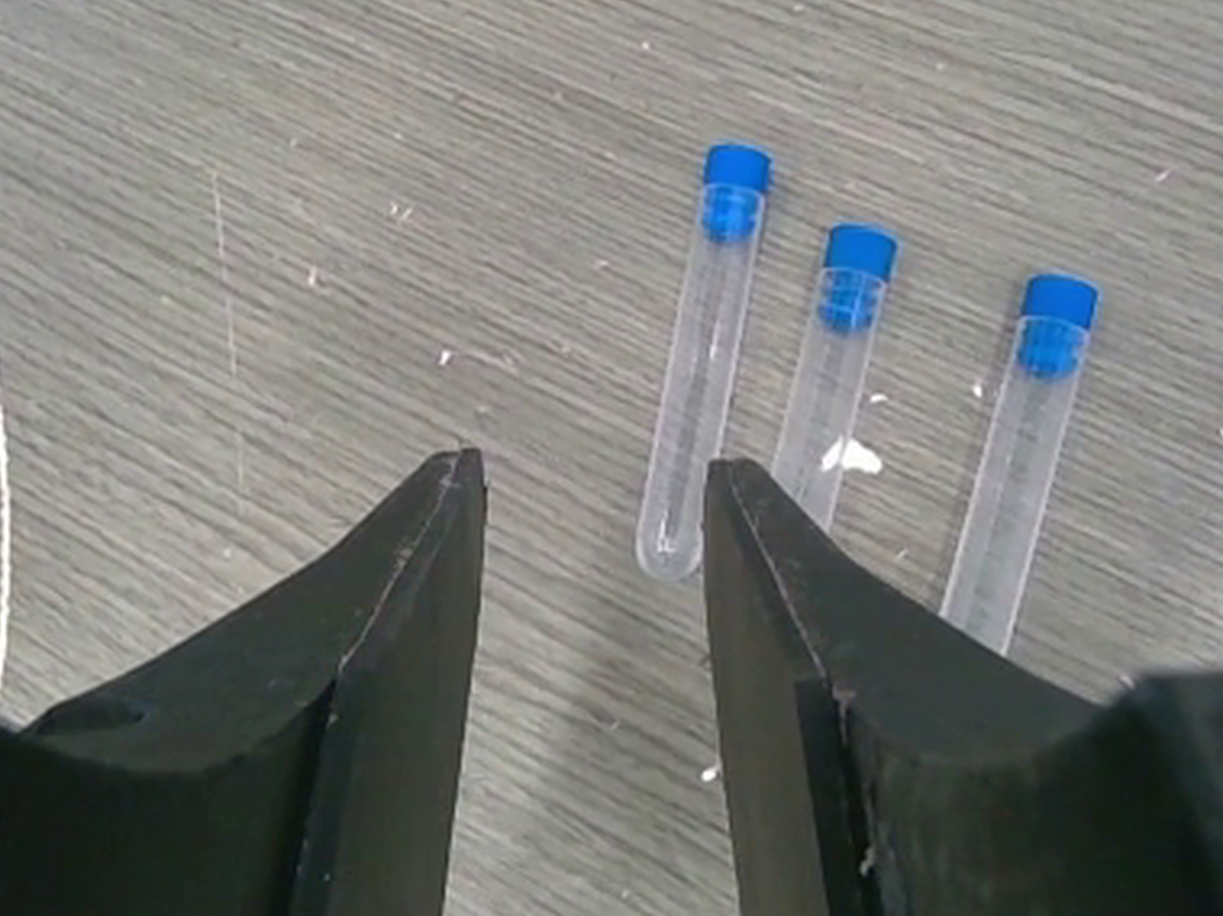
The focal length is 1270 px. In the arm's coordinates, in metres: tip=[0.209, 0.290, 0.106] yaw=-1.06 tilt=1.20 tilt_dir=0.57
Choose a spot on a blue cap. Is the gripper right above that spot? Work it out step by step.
Blue cap: at (737, 172)
Going straight down, the gripper lands at: (681, 584)
Error right in the image ≈ 0.014 m
Error up in the image ≈ 0.078 m
Image right, in the arm's axes = (cos(yaw), sin(yaw)) = (cos(-1.06), sin(-1.06)) = (0.489, -0.872)
Image up, in the arm's axes = (-sin(yaw), cos(yaw)) = (0.872, 0.489)
Move = error right · image right + error up · image up = 0.014 · (0.489, -0.872) + 0.078 · (0.872, 0.489) = (0.075, 0.026) m
New position = tip + move = (0.209, 0.290) + (0.075, 0.026) = (0.284, 0.316) m
Length of the move = √(0.075² + 0.026²) = 0.079 m
Lined up (within 0.02 m)? 0.079 ≥ 0.02, so no
